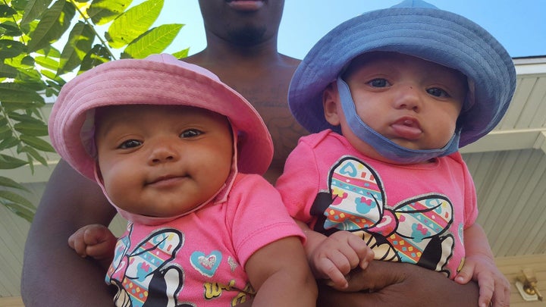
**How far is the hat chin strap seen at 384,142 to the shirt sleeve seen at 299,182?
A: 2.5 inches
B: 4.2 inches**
B: 4.2 inches

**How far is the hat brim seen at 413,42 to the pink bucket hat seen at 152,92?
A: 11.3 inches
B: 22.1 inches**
A: 11.3 inches

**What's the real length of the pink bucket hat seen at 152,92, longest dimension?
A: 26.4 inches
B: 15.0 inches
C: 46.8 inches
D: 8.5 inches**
D: 8.5 inches

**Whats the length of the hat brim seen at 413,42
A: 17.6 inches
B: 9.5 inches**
B: 9.5 inches

